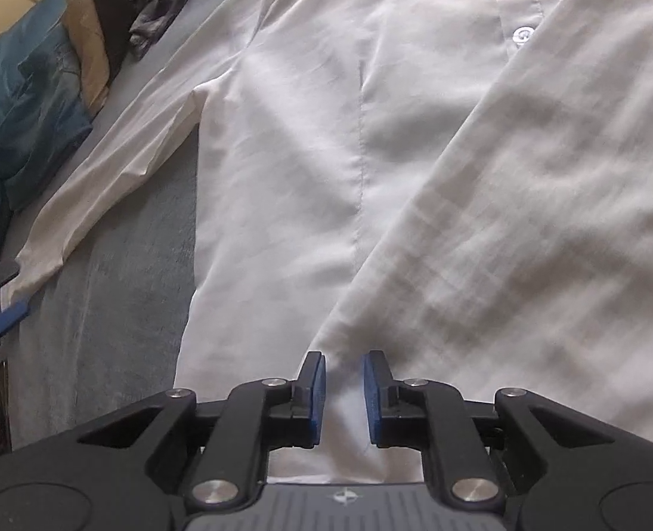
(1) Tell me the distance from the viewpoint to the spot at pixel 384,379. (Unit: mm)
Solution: 111 millimeters
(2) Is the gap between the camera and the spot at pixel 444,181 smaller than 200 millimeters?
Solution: Yes
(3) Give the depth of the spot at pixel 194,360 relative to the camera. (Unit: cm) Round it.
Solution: 22 centimeters
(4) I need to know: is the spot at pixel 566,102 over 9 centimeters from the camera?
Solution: Yes
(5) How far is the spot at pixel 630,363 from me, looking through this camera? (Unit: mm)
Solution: 110 millimeters
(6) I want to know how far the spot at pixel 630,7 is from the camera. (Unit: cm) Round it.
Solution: 14 centimeters
